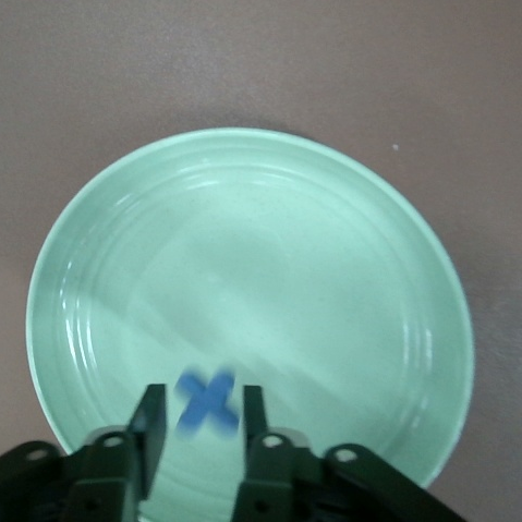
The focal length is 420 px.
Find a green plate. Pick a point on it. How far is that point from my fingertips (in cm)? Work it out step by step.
Where the fingertips would meet: pixel (202, 424), depth: about 16.4 cm
Green plate: pixel (249, 252), depth: about 20.0 cm
Ahead = object depth - fingertip depth = 20.0 - 16.4 = 3.6 cm
Right of the fingertips: about 2.0 cm
Down from the fingertips: about -6.8 cm
Straight-line distance = sqrt(ahead^2 + right^2 + down^2) = sqrt(3.6^2 + 2.0^2 + (-6.8)^2) = 7.9 cm
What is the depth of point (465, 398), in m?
0.17
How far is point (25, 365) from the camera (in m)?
0.24
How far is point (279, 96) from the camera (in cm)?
18.8
